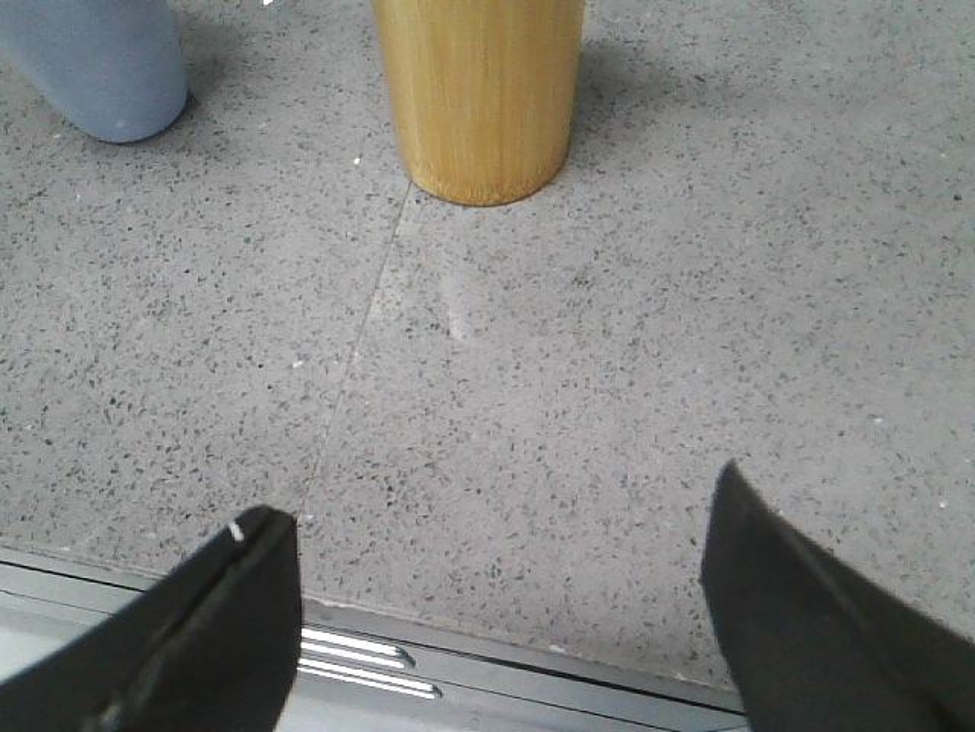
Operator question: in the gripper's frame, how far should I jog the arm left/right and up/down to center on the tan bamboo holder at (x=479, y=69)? To line the gripper up with the tan bamboo holder at (x=479, y=69) in its own frame, it should move 0.6 cm to the left and 7.0 cm up.
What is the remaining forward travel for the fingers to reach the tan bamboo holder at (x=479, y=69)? The approach-axis offset between the TCP and the tan bamboo holder at (x=479, y=69) is 19.0 cm.
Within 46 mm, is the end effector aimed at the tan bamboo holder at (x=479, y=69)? no
